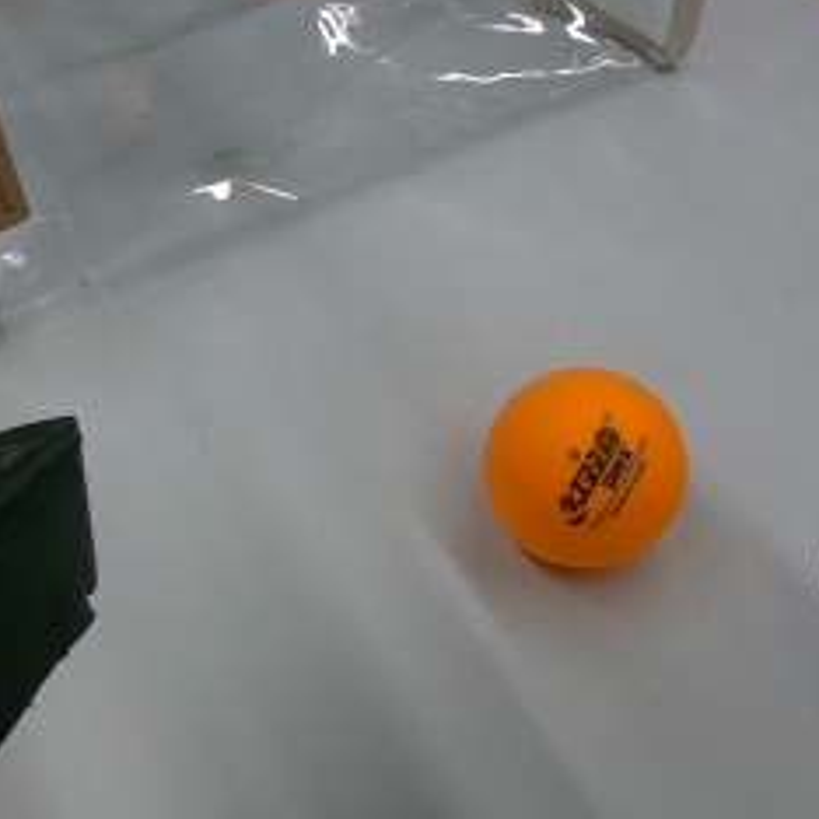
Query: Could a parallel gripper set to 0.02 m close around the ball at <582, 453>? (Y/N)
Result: N.
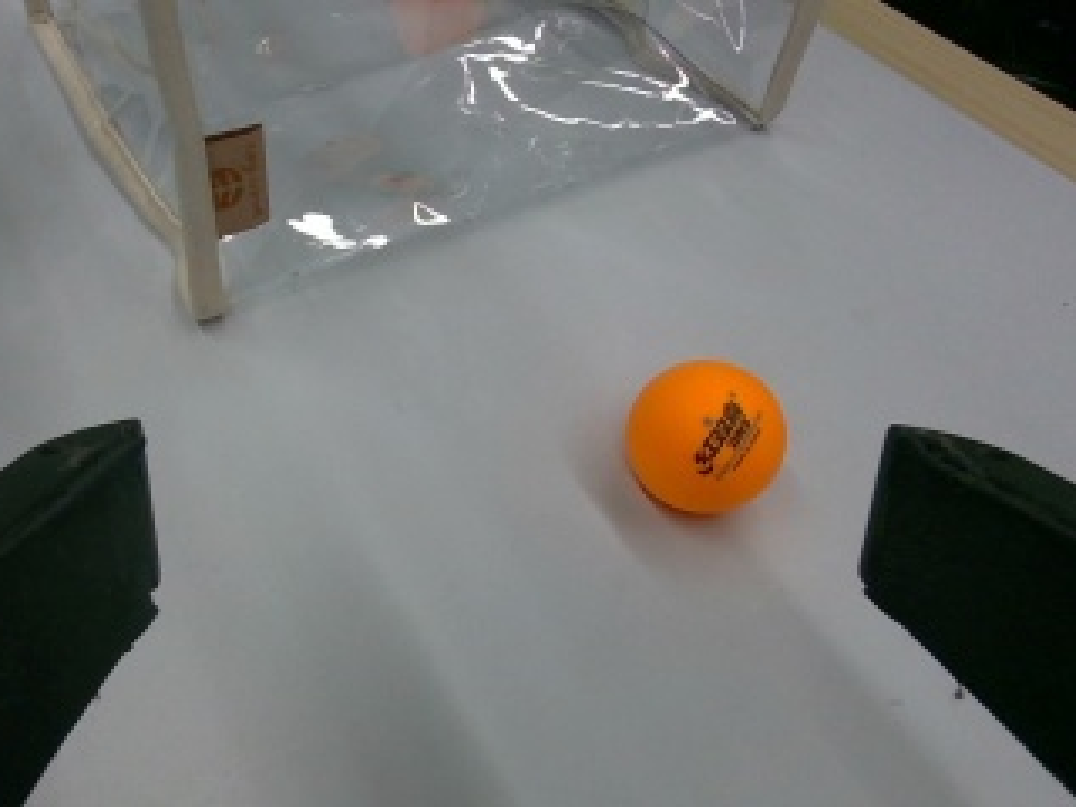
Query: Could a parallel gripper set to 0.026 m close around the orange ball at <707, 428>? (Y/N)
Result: N.
